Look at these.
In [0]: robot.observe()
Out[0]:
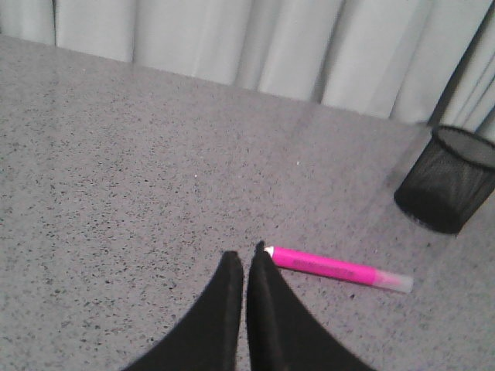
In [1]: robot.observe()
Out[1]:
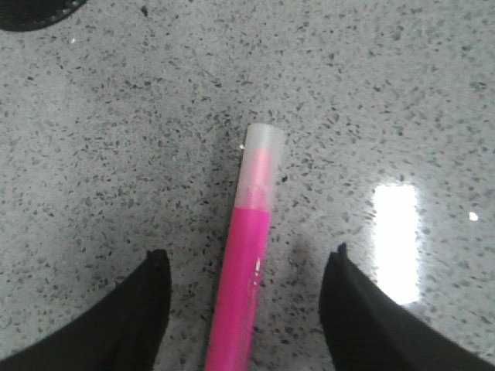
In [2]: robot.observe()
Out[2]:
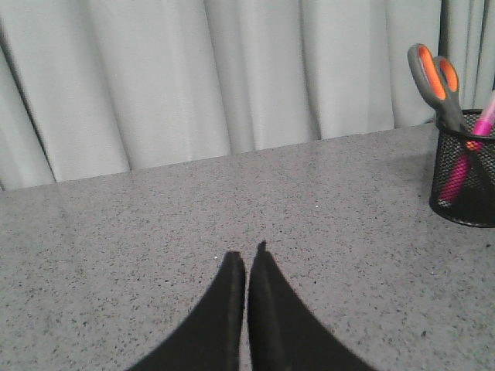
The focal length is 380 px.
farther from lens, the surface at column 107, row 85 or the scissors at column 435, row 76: surface at column 107, row 85
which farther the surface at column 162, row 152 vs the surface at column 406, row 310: surface at column 162, row 152
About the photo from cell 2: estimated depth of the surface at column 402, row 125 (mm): 696
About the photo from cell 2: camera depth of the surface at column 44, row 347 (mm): 292
